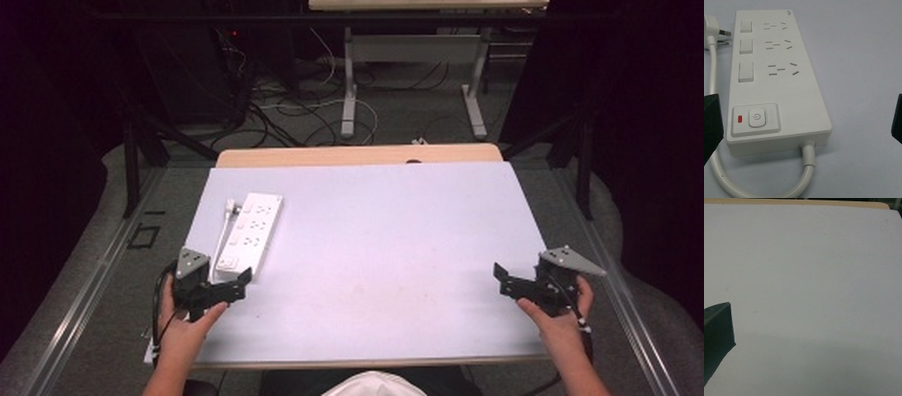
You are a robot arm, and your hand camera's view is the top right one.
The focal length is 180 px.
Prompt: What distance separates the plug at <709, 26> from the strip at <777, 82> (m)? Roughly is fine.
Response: 0.12

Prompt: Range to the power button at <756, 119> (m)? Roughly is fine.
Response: 0.14

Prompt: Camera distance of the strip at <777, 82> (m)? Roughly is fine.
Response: 0.17

